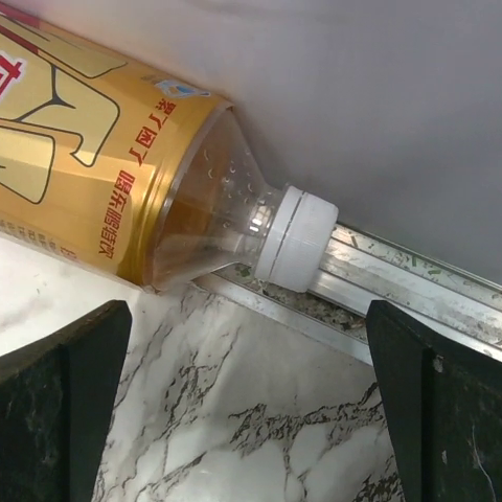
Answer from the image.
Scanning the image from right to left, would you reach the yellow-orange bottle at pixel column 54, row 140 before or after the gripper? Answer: after
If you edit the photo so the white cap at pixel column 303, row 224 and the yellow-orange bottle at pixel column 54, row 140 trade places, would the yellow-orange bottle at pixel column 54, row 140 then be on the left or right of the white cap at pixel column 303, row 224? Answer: right
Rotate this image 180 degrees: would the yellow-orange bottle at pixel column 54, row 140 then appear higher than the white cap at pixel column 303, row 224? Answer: no
